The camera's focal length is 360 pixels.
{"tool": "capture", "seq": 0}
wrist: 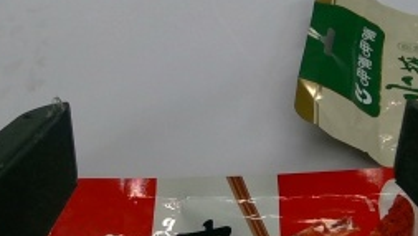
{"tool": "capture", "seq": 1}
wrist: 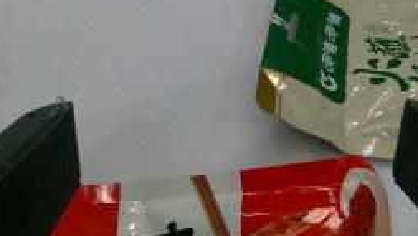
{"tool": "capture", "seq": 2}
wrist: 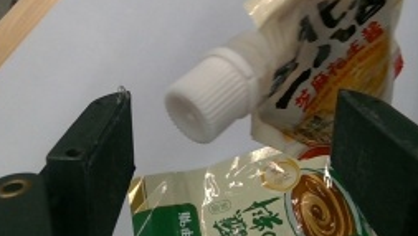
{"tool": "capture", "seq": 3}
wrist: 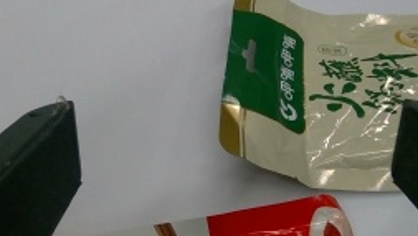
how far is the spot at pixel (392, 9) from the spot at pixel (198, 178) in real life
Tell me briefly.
Approximately 0.178 m.
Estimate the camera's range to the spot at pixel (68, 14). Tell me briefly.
Somewhere near 0.256 m.
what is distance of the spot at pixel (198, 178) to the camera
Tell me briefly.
About 0.182 m.
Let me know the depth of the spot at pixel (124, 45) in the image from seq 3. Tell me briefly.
Depth: 0.236 m.
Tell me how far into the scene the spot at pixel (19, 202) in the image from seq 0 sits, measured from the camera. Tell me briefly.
About 0.069 m.
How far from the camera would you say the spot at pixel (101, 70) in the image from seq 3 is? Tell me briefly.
It's about 0.225 m away.
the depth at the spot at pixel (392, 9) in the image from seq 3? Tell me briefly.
It's 0.244 m away.
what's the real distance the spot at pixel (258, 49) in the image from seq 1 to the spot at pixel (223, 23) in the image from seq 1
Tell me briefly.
Somewhere around 0.034 m.
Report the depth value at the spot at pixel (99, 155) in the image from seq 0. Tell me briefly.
About 0.200 m from the camera.
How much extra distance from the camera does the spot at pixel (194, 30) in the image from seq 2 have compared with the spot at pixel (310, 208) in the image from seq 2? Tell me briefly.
It's 0.119 m farther away.
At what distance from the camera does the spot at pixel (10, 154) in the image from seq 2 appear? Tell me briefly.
About 0.338 m from the camera.
